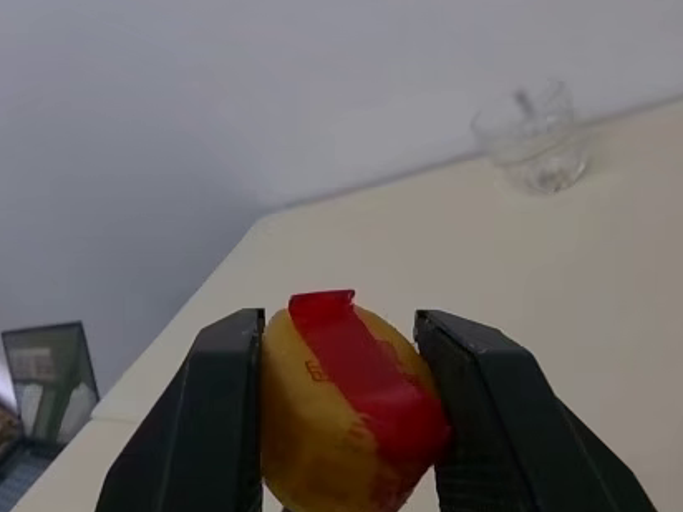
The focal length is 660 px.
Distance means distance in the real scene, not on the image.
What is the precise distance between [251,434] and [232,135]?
83.3cm

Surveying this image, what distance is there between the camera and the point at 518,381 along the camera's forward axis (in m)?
0.074

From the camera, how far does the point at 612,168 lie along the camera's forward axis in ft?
1.898

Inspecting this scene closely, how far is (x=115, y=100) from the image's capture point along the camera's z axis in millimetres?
916

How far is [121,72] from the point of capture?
0.875 metres

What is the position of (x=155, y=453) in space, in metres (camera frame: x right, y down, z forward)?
(-0.019, 0.020, 0.064)

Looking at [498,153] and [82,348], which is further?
[82,348]

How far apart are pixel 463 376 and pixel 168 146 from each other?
91.1 centimetres

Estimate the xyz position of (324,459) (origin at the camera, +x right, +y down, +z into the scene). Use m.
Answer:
(-0.002, 0.024, 0.076)

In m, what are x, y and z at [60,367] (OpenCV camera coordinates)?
(-0.412, 0.164, 0.919)

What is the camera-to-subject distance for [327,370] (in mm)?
83

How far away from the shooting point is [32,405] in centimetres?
100.4

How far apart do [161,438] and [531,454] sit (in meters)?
0.037

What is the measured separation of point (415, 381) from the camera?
84 millimetres

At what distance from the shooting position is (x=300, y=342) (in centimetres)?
8.7

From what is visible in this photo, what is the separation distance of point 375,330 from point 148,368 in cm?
72.2

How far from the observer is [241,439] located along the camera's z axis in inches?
2.56
